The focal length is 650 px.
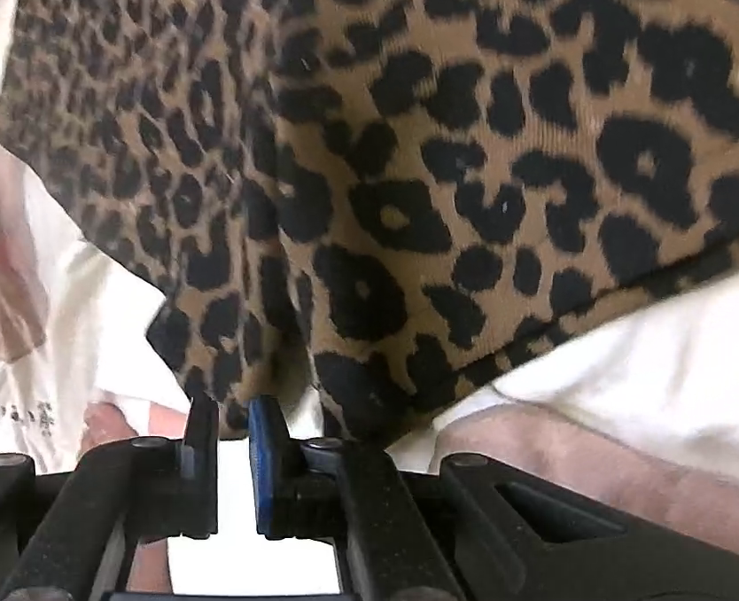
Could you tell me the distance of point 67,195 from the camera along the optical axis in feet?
1.137

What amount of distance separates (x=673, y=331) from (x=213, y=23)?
20.6 centimetres

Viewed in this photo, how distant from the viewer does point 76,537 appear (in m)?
0.065

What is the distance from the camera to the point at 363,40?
0.642 feet

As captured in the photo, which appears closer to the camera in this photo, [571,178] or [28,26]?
[571,178]

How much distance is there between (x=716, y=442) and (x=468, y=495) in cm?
9.9

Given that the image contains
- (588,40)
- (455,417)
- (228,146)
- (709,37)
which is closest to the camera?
(709,37)

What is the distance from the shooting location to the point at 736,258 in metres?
0.140

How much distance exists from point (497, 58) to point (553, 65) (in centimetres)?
1.8

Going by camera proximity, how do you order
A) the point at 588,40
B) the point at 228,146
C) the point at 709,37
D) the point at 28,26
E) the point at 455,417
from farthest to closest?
1. the point at 28,26
2. the point at 228,146
3. the point at 455,417
4. the point at 588,40
5. the point at 709,37

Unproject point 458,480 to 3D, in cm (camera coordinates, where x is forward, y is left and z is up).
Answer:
(8.8, -1.3, -2.5)

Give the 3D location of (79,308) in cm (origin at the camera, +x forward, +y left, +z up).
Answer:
(36.4, 17.1, -0.6)

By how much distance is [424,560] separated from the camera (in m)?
0.068

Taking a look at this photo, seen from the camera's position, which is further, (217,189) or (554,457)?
(217,189)

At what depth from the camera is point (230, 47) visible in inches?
9.50

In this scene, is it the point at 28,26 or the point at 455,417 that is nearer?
the point at 455,417

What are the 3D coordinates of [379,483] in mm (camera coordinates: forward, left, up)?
(88, -2, -25)

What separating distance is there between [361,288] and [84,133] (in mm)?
237

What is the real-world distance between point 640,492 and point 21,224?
43.0 centimetres

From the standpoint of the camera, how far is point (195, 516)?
0.094 m

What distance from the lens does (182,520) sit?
94mm

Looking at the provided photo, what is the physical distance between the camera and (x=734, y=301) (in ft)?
0.469
